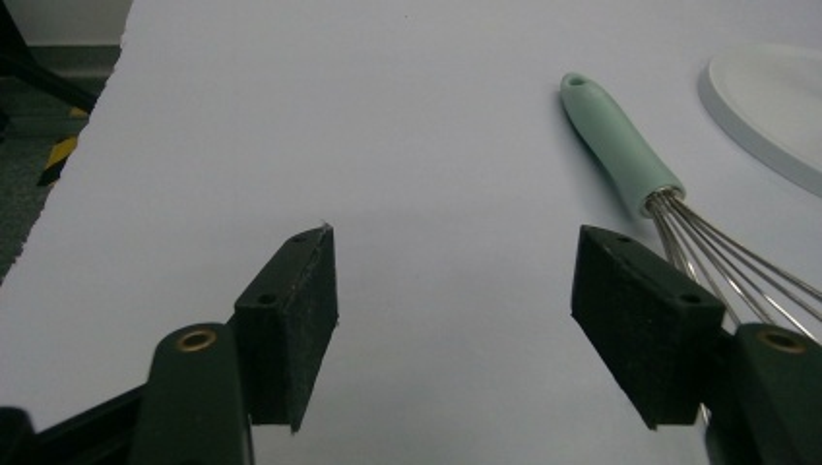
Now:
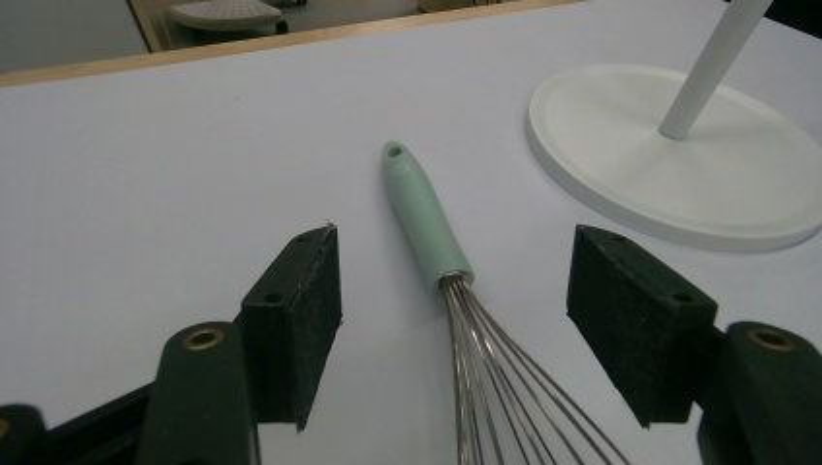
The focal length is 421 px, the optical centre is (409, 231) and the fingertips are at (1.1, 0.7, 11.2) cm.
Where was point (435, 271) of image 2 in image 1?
[641, 188]
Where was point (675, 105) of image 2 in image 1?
out of view
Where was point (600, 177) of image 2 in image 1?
[792, 143]
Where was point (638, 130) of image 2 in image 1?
out of view
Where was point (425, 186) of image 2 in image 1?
[618, 113]
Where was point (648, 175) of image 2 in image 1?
out of view
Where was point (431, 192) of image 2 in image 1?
[624, 119]
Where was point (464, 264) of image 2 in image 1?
[674, 180]
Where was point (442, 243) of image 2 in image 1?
[645, 161]
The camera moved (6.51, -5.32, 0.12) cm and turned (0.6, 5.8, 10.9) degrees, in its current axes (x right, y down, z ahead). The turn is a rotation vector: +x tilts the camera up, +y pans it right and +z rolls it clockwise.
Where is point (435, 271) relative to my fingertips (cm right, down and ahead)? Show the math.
In image 1: (641, 188)
Lens distortion: small
Without the rotation = (641, 188) rotated by (-0.6, -5.8, -10.9) degrees = (577, 157)
Disparity in x = 577 - 435 = 142 px
Pixels from centre = 577 - 409 = 168 px
Depth = (focal length × move right - pixels from centre × move ahead) / disparity = (421 × 6.51 - 168 × 0.12) / 142 = (2740.71 - 20.16) / 142 = 2720.55 / 142 = 19.2 cm
Right of the camera = (x - centre x) × depth / focal length = (435 - 409) × 19.2 / 421 = 1.2 cm
Down from the camera = (y - centre y) × depth / focal length = (271 - 231) × 19.2 / 421 = 1.8 cm
From the fingertips = (right, down, depth) - fingertips = (1.2, 1.8, 19.2) - (1.1, 0.7, 11.2) = (0.1, 1.1, 8.0) cm
Between the fingers? no
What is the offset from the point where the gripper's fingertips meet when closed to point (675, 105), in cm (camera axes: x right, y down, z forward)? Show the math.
In image 1: out of view, so can't triangulate
Depth ≈ 28.8 cm
Right of the camera ≈ 18.4 cm
Down from the camera ≈ -8.7 cm
From the fingertips = (right, down, depth) - fingertips = (18.4, -8.7, 28.8) - (1.1, 0.7, 11.2) = (17.3, -9.4, 17.6) cm
Between the fingers? no
